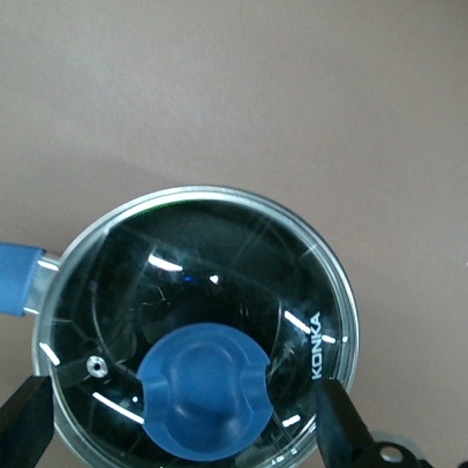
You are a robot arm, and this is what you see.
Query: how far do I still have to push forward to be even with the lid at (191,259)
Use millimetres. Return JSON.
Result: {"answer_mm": 77}
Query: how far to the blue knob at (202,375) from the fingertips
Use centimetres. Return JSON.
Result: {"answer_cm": 2.7}
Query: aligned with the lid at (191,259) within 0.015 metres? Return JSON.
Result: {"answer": false}
